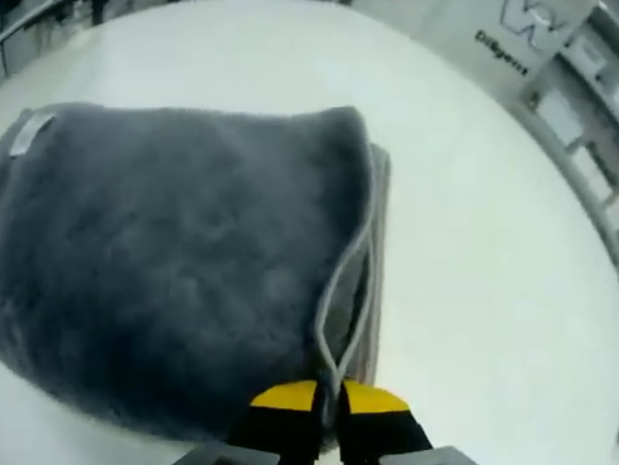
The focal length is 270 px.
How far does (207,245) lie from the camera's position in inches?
4.75

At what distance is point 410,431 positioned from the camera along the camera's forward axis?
59mm

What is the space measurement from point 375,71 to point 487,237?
283mm

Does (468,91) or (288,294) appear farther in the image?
(468,91)

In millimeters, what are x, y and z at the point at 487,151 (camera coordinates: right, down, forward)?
(255, -126, 316)

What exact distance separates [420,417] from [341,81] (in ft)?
1.08

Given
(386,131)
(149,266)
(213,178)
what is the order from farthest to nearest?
(386,131)
(213,178)
(149,266)

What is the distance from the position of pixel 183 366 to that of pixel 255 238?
6.8 cm

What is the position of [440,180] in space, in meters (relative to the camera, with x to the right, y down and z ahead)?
(0.122, -0.051, 0.228)

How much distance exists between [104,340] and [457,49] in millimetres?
2676

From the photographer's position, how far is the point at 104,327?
0.09m

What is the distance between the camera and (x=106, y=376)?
3.21 inches

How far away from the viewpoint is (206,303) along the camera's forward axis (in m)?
0.11

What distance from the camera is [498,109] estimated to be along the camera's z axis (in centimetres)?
53.4

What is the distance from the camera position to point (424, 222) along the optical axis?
0.629 ft

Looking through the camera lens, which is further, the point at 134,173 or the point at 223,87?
the point at 223,87

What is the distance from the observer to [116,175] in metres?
0.12

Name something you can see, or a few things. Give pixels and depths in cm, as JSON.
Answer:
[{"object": "white table", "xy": [496, 261], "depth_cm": 19.8}, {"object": "towel", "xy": [155, 274], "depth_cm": 10.7}]
